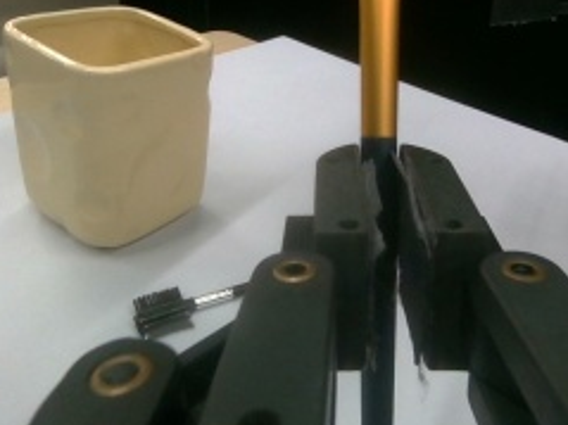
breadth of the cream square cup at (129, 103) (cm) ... 9.9
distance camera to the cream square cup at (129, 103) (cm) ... 24.2
